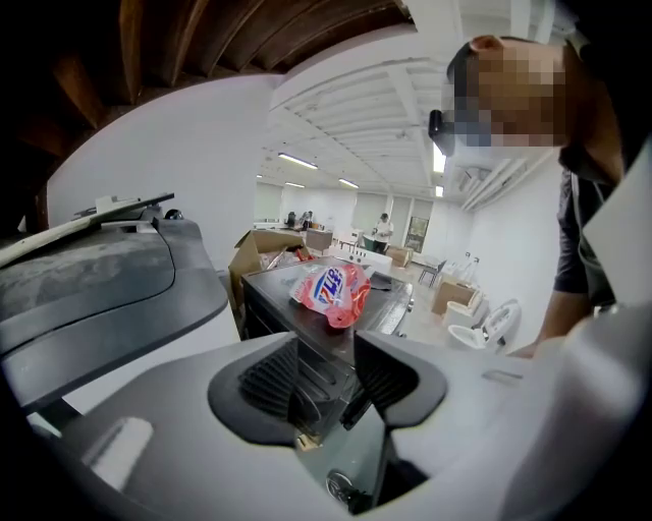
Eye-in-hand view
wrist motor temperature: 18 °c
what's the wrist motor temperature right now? 18 °c
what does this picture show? a gripper's view of a shiny, colorful package on a dark surface in a white workspace, with a person leaning in at the side.
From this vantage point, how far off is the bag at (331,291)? 1.4 feet.
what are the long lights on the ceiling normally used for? lighting up the room
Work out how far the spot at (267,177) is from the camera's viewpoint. 15.1 feet.
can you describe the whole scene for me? a wide fisheye view looks past dark gripper jaws at a shiny red, white and blue package sitting on a dark surface. a person in a dark top leans in on the right, with their face blurred out. behind them is a bright white room with strip lights, cardboard boxes and a few people far off.
